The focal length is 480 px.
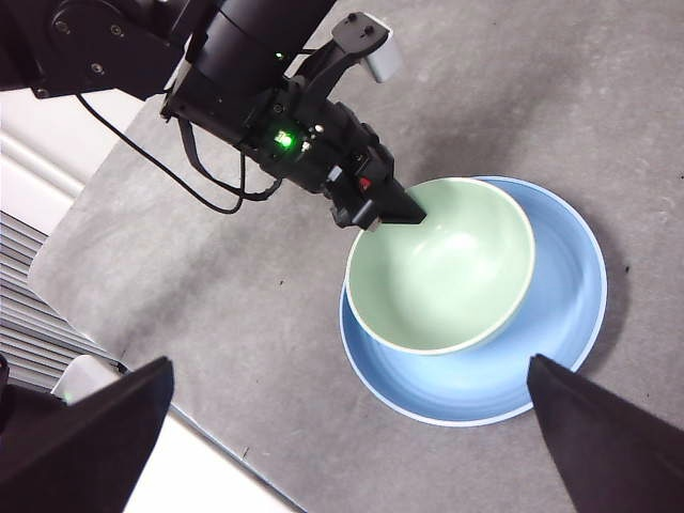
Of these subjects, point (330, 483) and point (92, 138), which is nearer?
point (330, 483)

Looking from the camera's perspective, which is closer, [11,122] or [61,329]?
[11,122]

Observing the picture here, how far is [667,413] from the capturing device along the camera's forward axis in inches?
11.30

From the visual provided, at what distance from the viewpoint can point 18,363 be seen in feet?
4.786

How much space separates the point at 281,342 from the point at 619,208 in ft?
0.980

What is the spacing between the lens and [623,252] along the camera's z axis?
34.2 cm

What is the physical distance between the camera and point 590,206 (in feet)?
1.208

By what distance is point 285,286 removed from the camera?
47.3cm

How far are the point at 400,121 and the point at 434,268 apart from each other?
192 millimetres

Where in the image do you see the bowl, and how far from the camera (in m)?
[444, 268], 0.388 m

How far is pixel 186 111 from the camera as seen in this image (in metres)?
0.283

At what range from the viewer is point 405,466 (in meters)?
0.344

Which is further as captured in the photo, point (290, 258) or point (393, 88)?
point (393, 88)

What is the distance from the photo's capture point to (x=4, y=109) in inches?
47.44

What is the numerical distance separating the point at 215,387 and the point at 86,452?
0.387 metres

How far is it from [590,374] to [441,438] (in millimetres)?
108

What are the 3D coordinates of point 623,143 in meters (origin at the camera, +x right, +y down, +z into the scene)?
(0.214, -0.087, 0.379)

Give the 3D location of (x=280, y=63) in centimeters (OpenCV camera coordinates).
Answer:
(-4.0, -11.0, 27.6)
